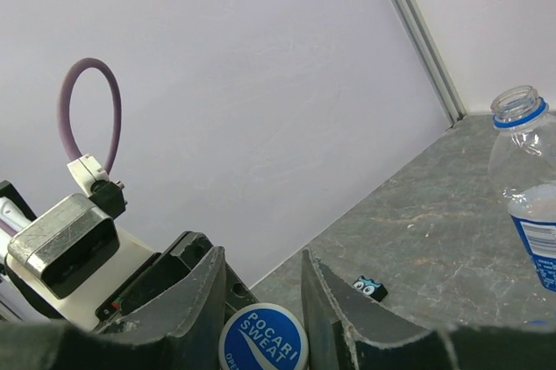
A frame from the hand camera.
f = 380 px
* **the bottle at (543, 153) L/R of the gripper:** Right.
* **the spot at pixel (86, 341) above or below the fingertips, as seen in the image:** Below.
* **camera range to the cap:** 0.118 m.
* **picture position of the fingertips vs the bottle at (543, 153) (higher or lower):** Lower.
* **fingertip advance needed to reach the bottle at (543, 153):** 0.105 m.
